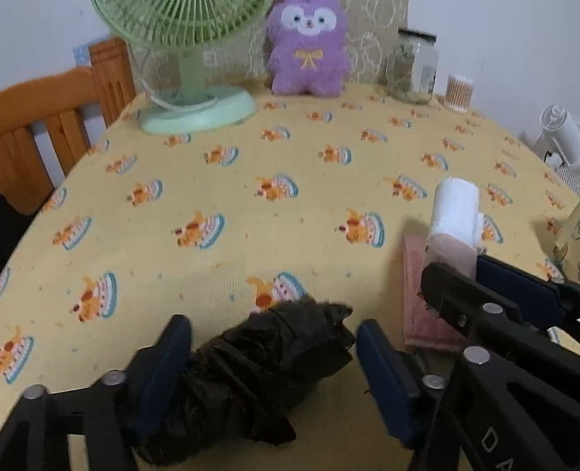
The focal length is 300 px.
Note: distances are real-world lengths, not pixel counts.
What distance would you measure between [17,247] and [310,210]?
268mm

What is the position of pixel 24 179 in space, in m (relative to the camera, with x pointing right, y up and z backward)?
(-0.686, 0.153, -0.529)

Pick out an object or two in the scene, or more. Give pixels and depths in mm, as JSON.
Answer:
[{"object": "yellow tablecloth", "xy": [220, 196], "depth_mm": 238}]

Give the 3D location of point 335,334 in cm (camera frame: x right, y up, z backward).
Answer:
(1.9, -4.0, -11.5)

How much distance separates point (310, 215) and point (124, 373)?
0.174 metres

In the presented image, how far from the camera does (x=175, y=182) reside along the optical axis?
254 mm

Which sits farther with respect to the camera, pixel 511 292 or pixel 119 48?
pixel 119 48

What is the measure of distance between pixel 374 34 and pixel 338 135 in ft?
1.109

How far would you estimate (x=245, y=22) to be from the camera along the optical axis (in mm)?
284

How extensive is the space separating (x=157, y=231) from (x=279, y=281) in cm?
10.1

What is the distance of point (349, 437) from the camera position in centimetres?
10.9

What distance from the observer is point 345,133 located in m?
0.342

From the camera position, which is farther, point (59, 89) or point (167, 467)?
point (59, 89)

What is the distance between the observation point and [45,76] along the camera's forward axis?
15.85 inches

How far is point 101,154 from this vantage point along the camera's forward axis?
0.306m

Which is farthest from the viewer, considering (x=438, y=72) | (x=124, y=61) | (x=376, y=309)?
(x=438, y=72)

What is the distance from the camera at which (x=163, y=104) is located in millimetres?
317

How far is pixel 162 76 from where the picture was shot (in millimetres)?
486
